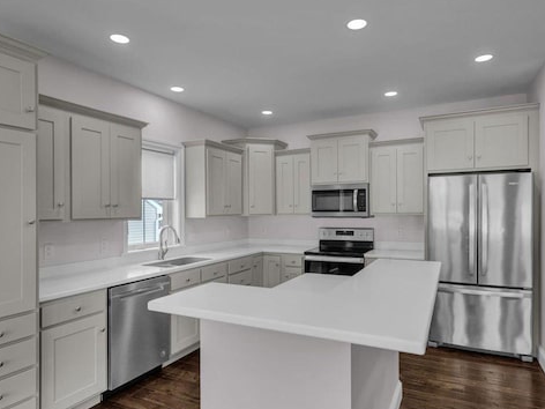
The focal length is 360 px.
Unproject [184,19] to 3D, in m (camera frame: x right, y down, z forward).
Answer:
(-0.60, -1.27, 2.48)

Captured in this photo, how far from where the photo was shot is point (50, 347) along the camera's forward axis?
237 centimetres

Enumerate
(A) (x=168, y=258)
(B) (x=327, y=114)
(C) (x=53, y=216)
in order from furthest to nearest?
(B) (x=327, y=114), (A) (x=168, y=258), (C) (x=53, y=216)

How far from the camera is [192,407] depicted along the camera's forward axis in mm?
2678

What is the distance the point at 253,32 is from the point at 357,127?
2711mm

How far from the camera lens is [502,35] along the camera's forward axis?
8.87 feet

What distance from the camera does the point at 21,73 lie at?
218 cm

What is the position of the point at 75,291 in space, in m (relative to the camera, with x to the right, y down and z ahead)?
(-1.38, 0.61, 2.51)

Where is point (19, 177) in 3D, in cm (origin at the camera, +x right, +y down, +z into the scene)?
(-150, -16, 215)

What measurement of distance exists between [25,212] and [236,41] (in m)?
1.89

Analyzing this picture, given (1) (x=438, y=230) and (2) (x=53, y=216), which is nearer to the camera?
(2) (x=53, y=216)

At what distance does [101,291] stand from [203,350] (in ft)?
4.11

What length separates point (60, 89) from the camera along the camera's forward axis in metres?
3.06

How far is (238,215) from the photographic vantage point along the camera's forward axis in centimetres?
499

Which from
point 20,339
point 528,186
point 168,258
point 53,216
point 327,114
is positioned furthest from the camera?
point 327,114

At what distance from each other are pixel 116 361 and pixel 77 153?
1671mm

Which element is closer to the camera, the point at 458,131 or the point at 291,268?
the point at 458,131

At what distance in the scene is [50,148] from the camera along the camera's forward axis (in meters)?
2.69

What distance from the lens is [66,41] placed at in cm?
276

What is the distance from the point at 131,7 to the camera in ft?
7.66

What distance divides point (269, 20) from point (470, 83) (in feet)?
7.95

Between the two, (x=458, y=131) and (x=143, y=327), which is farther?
(x=458, y=131)

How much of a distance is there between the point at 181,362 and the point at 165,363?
17 cm
